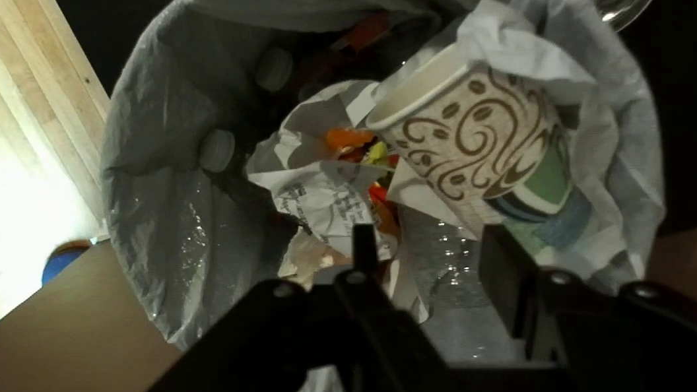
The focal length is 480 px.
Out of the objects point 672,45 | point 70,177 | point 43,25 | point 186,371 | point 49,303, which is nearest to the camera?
point 186,371

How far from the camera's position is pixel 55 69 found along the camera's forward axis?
4.179 feet

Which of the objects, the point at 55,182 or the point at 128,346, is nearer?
the point at 128,346

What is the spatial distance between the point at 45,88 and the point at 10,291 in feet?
2.35

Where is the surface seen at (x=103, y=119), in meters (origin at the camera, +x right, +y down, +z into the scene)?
(-0.670, -0.210, 1.313)

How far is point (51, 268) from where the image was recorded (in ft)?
4.63

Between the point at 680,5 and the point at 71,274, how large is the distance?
1205mm

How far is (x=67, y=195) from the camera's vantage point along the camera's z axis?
1.41 meters

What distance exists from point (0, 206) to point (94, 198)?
0.31 meters

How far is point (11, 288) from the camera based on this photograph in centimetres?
154.8

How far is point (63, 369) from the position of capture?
2.341 feet

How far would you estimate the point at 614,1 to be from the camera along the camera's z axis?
39.5 cm

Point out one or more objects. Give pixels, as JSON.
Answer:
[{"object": "patterned paper cup", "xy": [460, 127]}]

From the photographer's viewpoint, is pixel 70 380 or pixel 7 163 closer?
pixel 70 380

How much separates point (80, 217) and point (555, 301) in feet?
5.12

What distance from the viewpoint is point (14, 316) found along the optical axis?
3.221 feet

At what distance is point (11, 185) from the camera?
1408mm

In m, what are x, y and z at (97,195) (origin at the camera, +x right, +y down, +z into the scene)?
(-0.733, -0.003, 1.397)
